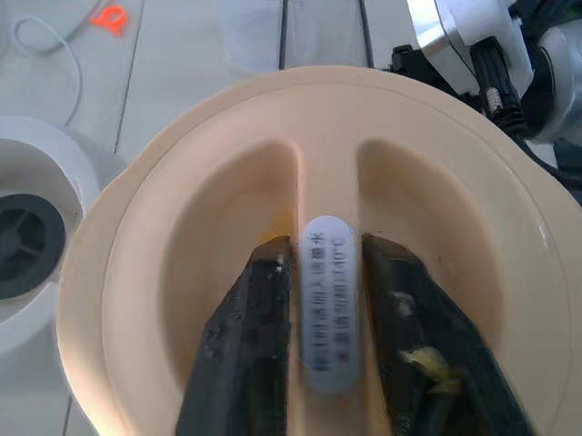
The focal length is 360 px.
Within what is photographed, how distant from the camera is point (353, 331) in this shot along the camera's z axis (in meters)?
0.081

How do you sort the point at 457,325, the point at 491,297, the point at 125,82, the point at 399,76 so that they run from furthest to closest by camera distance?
the point at 125,82, the point at 399,76, the point at 491,297, the point at 457,325

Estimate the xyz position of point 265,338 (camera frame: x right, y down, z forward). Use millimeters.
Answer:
(-4, 21, 62)

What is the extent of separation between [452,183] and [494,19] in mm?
85

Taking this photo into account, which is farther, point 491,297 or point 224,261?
point 224,261

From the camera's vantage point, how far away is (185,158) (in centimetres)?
10.4

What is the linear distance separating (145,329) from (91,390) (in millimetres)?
17

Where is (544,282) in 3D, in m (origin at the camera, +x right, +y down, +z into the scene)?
(0.064, 0.016, 0.090)

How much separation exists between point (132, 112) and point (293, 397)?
30.8 cm

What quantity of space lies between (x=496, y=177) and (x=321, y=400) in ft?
0.250

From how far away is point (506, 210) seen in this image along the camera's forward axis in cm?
9.7

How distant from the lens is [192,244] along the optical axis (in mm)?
106

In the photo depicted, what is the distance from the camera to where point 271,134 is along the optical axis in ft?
0.348

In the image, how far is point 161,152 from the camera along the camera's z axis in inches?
4.20

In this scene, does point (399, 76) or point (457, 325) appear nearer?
point (457, 325)

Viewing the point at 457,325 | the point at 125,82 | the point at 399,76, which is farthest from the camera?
the point at 125,82

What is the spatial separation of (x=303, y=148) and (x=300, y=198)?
1.6 centimetres

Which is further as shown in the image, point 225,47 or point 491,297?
point 225,47

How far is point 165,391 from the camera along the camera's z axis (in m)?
0.085

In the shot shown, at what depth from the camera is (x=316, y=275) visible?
84mm

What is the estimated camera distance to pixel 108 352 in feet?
0.284

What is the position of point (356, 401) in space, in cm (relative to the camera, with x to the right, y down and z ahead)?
(1.5, 4.1, 8.0)

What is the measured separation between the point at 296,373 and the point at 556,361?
61 millimetres
